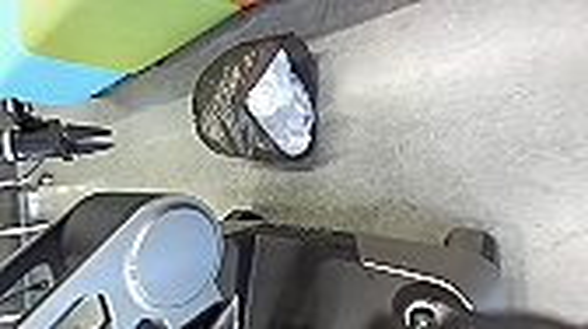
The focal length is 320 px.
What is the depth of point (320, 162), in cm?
82.7
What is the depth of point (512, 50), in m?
0.584
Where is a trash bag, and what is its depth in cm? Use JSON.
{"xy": [253, 103], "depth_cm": 66.5}
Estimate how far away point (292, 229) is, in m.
0.661
